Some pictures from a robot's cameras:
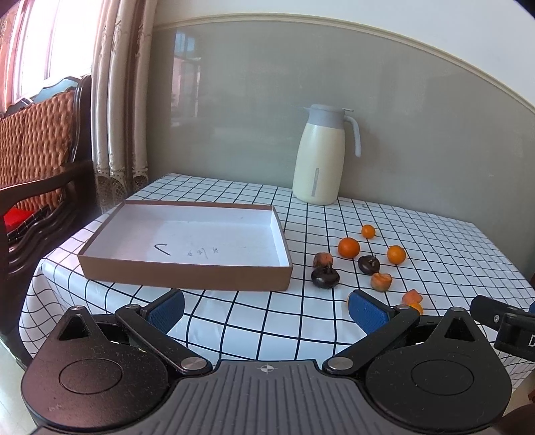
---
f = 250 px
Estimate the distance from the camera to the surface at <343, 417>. ~1.6 in
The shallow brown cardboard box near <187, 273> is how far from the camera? ~13.0 in
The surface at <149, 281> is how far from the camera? ~13.0 in
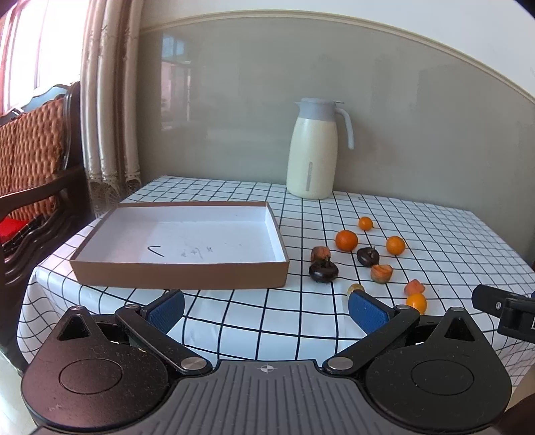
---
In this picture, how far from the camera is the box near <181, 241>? ~17.2 in
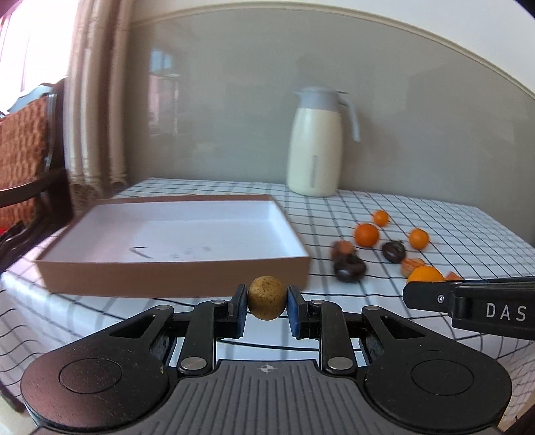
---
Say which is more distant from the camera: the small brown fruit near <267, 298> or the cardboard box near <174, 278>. the cardboard box
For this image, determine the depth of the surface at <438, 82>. ~21.2 in
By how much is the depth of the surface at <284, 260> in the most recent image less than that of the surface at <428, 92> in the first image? 12.6 in
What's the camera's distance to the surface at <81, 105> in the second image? ~22.9 in
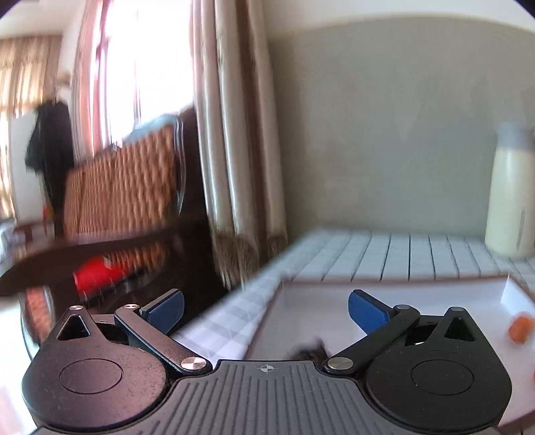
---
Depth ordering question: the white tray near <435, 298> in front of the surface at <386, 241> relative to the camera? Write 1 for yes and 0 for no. 1
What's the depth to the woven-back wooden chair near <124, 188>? ~33.2 in
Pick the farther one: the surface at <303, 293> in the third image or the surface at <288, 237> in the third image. the surface at <288, 237> in the third image
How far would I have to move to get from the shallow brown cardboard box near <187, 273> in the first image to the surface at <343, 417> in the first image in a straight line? ~12.4 in
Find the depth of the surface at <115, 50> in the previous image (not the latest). ~19.2 in
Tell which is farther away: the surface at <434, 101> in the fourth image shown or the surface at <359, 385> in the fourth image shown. the surface at <434, 101> in the fourth image shown
